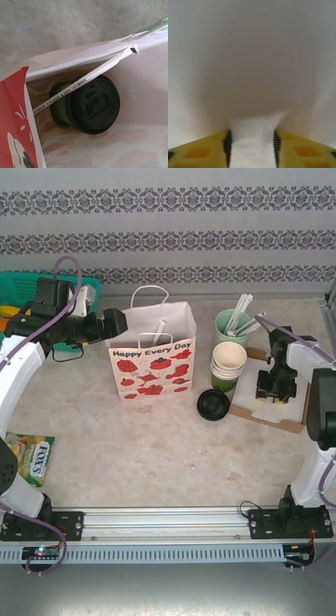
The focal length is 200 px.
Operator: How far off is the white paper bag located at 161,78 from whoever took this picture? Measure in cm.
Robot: Approx. 25.7 cm.
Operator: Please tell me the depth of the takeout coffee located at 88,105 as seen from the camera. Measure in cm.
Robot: Approx. 26.3 cm.
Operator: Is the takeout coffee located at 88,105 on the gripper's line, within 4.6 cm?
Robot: No.
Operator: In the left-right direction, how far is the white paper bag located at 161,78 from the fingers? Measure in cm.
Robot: Right 10.7 cm.
